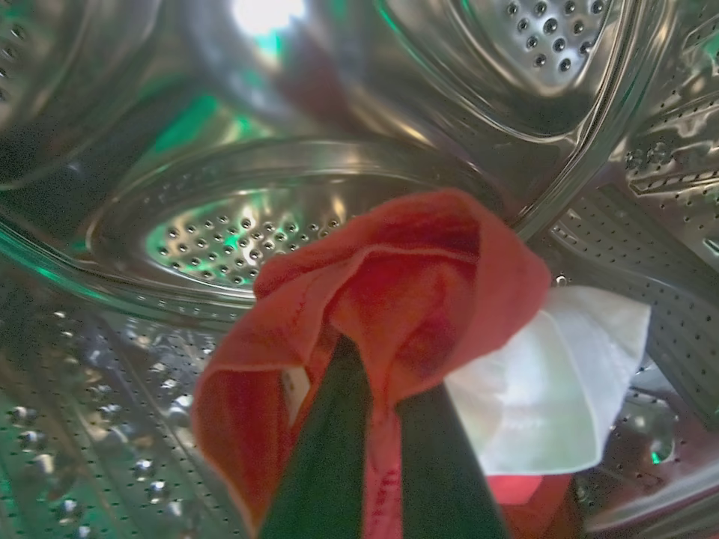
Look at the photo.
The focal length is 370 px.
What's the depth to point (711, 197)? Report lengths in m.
Somewhere near 0.171 m.

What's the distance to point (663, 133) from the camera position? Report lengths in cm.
Its depth is about 19.5 cm.

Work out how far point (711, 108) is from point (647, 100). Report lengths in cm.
3.8 cm

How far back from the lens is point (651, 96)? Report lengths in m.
Somewhere near 0.196 m.

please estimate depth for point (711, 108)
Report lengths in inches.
6.6 in or so.

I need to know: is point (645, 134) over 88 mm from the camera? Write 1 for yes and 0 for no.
1

